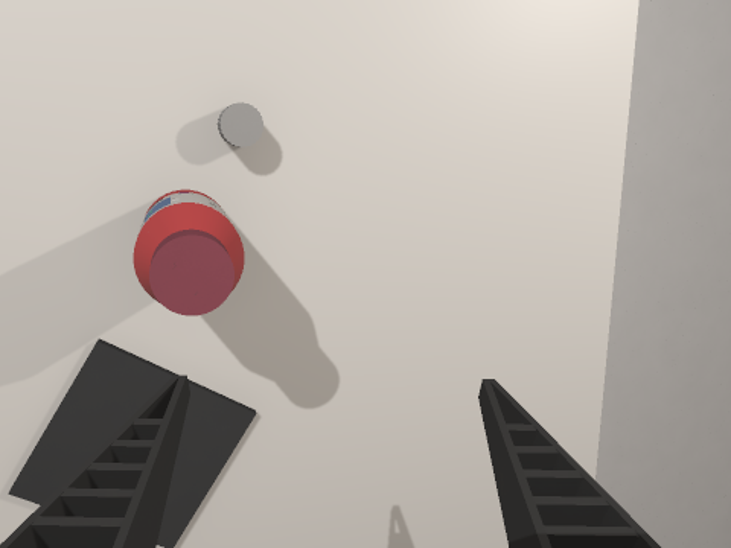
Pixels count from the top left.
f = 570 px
[request] How far off is the bottle at (188, 253) from whoever took this picture (inches)?
[reply] 7.8 in
[request] How far off is the tile at (107, 407) from whoever took this picture (inches)?
[reply] 11.5 in
[request] How far off is the cap at (241, 125) from whoever took this picture (inches)?
[reply] 10.5 in
[request] How far off is the spot at pixel (32, 183) from whoever took this picture (inches)?
[reply] 10.2 in
[request] How far off is the spot at pixel (539, 356) from whoever took this picture (inches)?
[reply] 14.9 in
[request] How far off is the spot at pixel (609, 184) from whoever took this picture (inches)?
[reply] 14.3 in
[request] What's the range from the camera to the spot at pixel (118, 370) (inches)?
[reply] 11.4 in
